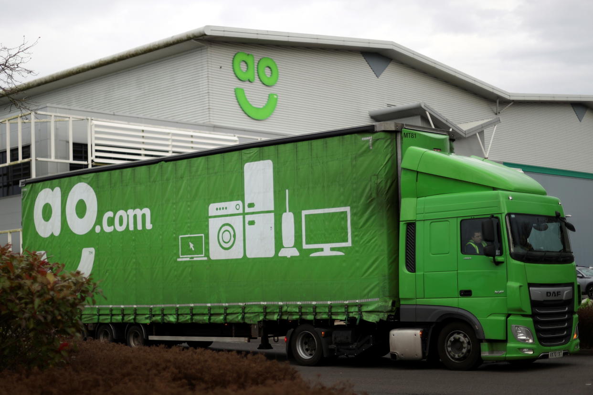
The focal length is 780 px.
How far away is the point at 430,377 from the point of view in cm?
1274

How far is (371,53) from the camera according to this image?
43.8m

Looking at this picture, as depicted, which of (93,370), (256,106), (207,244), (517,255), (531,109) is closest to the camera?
(93,370)

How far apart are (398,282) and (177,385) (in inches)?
259

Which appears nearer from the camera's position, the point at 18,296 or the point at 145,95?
the point at 18,296

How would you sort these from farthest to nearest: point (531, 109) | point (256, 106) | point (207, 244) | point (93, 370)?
point (531, 109) > point (256, 106) > point (207, 244) > point (93, 370)

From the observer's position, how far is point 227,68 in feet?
121

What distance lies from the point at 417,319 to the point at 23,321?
7.16 m

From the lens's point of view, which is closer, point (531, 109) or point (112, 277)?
point (112, 277)

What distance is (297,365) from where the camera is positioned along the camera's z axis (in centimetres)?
1504

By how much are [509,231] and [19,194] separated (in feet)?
63.2

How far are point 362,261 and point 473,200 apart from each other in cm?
222

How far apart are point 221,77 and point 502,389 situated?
2763cm

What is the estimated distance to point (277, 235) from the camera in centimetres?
1495

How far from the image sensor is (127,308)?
57.5 ft

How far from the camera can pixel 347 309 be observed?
14016mm

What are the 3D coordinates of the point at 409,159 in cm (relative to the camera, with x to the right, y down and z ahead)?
(201, -68, 1387)

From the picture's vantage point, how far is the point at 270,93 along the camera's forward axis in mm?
38562

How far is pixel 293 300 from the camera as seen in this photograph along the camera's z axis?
14688 mm

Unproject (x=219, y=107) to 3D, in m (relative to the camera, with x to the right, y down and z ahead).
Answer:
(-3.58, -4.20, 36.38)

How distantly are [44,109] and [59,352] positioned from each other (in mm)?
19529

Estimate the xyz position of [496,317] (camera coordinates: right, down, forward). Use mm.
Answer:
(3259, 1959, 12789)

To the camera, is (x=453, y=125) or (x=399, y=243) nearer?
(x=399, y=243)
